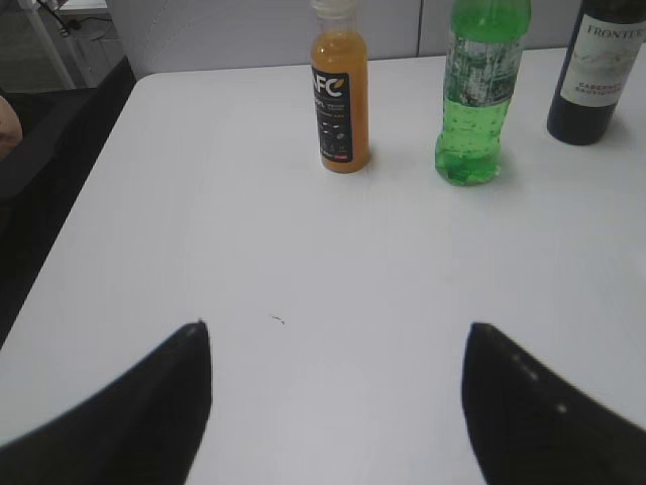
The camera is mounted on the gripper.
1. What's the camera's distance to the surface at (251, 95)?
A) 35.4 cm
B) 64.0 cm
B) 64.0 cm
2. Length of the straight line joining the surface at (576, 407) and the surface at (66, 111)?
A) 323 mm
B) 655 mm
B) 655 mm
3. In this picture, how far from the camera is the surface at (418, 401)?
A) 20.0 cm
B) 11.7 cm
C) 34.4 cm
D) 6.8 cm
C) 34.4 cm
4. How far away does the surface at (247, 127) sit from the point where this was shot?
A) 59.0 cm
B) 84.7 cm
A) 59.0 cm
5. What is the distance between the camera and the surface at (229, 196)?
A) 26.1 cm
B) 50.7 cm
B) 50.7 cm
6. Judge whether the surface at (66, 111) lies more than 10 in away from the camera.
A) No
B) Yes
B) Yes
